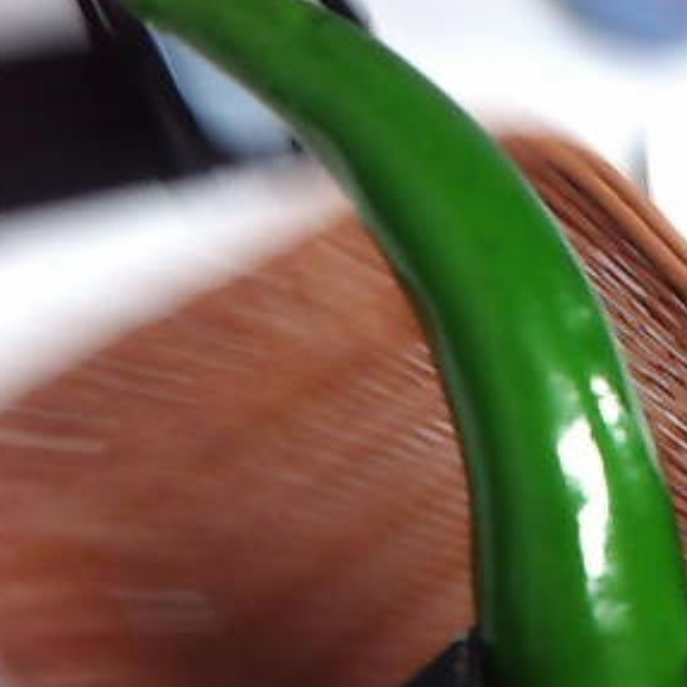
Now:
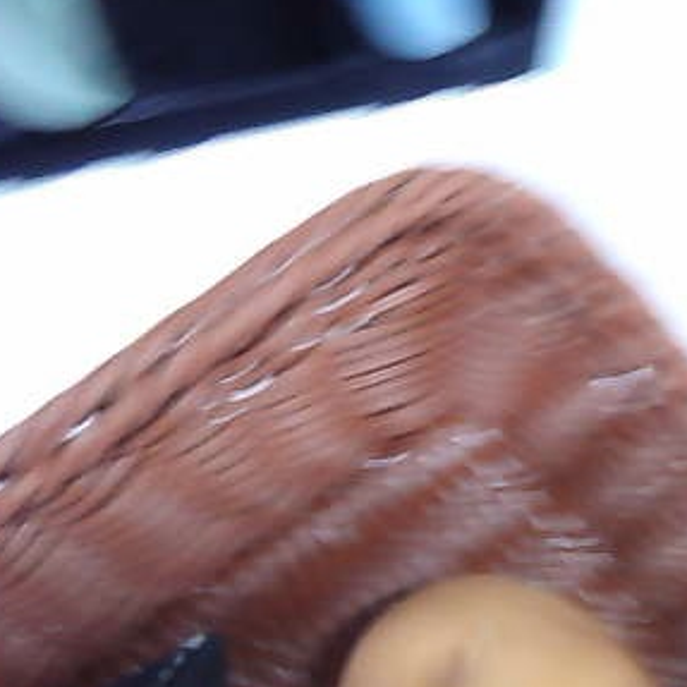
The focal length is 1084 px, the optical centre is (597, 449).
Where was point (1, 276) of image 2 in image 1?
out of view
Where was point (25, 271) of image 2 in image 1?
out of view
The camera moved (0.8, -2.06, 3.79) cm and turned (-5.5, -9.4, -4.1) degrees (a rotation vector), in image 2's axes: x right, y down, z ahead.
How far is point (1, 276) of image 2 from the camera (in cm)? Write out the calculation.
Same point in image 1: out of view, so can't triangulate
Depth by eye ≈ 41.9 cm
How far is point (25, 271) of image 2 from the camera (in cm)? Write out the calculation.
Same point in image 1: out of view, so can't triangulate
Depth by eye ≈ 42.1 cm
